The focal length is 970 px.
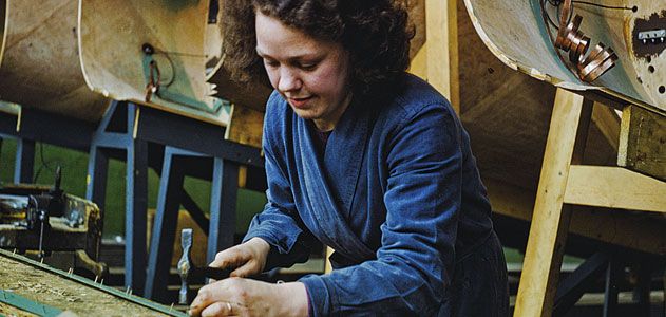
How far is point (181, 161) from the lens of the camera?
4.51 metres

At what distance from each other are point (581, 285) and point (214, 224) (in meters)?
1.56

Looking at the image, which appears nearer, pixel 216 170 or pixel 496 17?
pixel 496 17

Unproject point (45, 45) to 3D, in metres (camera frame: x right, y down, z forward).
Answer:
(-1.45, -0.57, 4.89)

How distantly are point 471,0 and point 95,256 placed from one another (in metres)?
1.71

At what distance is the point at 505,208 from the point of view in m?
3.82

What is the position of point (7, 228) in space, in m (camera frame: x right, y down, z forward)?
(-1.05, 0.23, 3.12)

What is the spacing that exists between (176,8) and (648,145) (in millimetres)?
2986

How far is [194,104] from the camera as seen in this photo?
4.37 m

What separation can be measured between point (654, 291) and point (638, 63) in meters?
3.69

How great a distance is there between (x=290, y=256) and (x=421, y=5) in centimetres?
135

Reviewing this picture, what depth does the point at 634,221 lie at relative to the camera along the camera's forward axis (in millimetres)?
3951

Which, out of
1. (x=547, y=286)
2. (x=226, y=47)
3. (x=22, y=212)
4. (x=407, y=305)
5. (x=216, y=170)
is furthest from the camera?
(x=216, y=170)

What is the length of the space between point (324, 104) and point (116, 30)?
108 inches

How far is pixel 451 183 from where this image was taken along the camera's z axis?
69.1 inches

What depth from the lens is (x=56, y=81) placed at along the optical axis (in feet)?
16.5

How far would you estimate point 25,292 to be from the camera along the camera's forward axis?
1.89 meters

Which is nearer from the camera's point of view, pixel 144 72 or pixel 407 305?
pixel 407 305

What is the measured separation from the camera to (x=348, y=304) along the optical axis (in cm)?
166

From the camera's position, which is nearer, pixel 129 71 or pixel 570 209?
pixel 570 209

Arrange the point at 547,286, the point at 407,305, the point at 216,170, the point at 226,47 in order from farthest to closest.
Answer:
1. the point at 216,170
2. the point at 547,286
3. the point at 226,47
4. the point at 407,305

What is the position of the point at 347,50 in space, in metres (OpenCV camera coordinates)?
(0.03, -0.20, 1.82)

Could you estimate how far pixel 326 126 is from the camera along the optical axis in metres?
1.96
